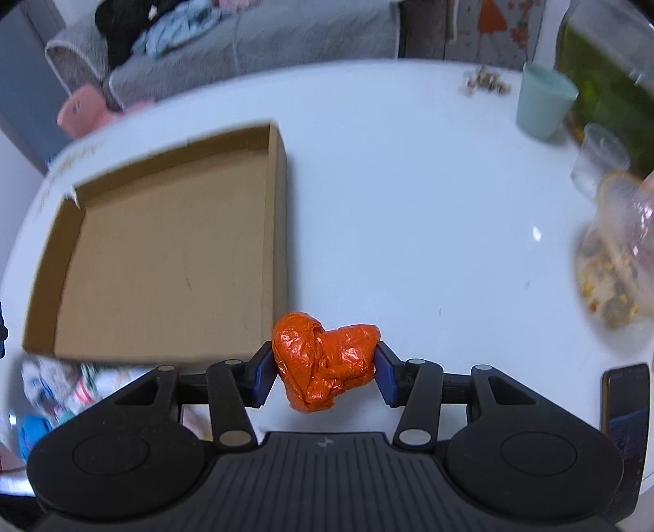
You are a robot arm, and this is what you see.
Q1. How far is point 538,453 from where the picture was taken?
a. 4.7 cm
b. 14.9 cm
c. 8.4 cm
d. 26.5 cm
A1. a.

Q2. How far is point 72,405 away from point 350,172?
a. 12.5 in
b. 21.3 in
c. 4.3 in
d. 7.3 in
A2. a.

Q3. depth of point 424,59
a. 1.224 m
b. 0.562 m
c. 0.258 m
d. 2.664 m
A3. b.

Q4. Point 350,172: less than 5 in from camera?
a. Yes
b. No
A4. b.

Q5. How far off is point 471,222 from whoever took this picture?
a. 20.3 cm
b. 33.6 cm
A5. a.

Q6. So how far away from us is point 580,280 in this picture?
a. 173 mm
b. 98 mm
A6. a.

